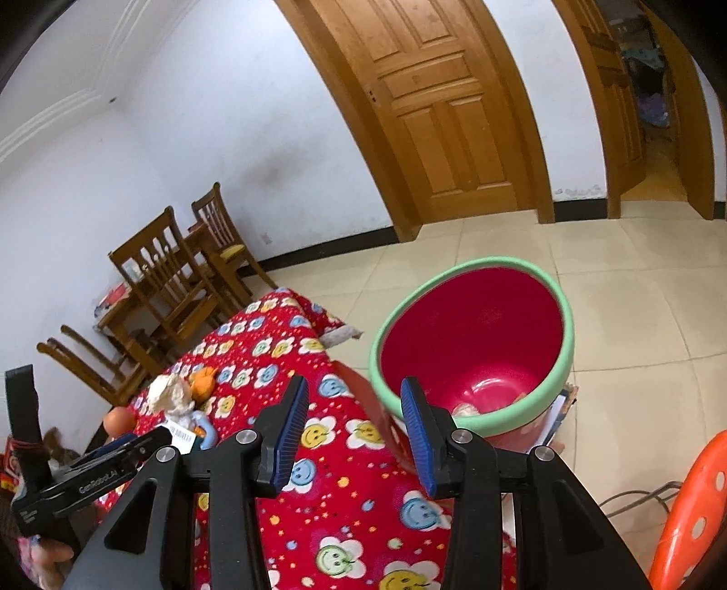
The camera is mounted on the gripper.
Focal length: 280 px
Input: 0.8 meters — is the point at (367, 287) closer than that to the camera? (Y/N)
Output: N
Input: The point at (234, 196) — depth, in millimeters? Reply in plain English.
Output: In camera coordinates, the point at (234, 196) has a depth of 2016 millimeters.
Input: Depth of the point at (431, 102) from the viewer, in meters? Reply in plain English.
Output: Seen from the camera, the point at (431, 102) lies at a depth of 1.227 meters.
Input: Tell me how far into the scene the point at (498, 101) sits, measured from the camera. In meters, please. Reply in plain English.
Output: The camera sees the point at (498, 101) at a depth of 1.066 meters.
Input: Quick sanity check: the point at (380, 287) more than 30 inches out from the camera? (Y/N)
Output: Y
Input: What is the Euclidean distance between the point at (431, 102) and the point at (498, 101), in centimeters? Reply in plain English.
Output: The distance separating the point at (431, 102) and the point at (498, 101) is roughly 38.2 centimeters.
